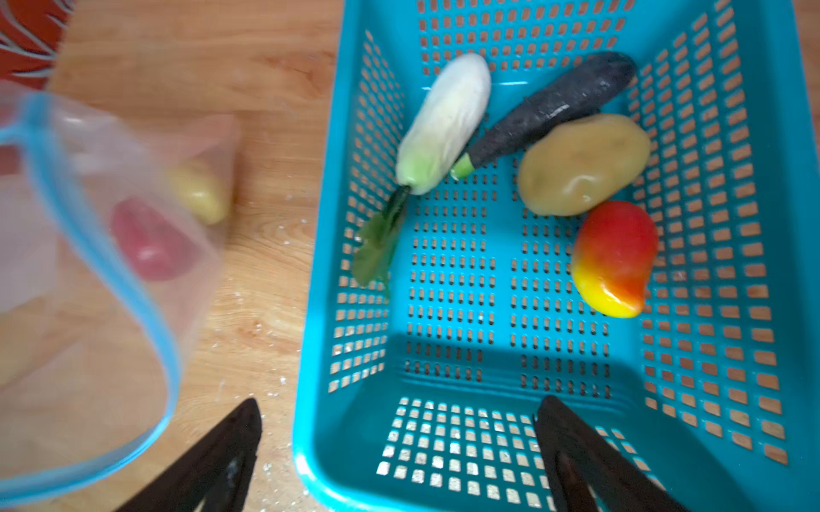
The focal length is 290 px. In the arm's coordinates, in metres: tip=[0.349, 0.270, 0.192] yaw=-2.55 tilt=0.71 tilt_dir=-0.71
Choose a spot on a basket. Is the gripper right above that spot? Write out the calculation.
Basket: pixel (310, 338)
Where the gripper would land: (440, 347)
Error right in the picture ≈ -0.070 m
Error up in the picture ≈ 0.016 m
Picture right, in the arm's axes = (cos(yaw), sin(yaw)) = (cos(-2.55), sin(-2.55)) = (-0.830, -0.558)
Picture up, in the arm's axes = (-sin(yaw), cos(yaw)) = (0.558, -0.830)
Move = error right · picture right + error up · picture up = -0.070 · (-0.830, -0.558) + 0.016 · (0.558, -0.830) = (0.067, 0.026) m
Goal = tip + move = (0.349, 0.270) + (0.067, 0.026) = (0.416, 0.296) m
Length of the move = √(0.067² + 0.026²) = 0.072 m
Lined up (within 0.02 m)? 0.072 ≥ 0.02, so no
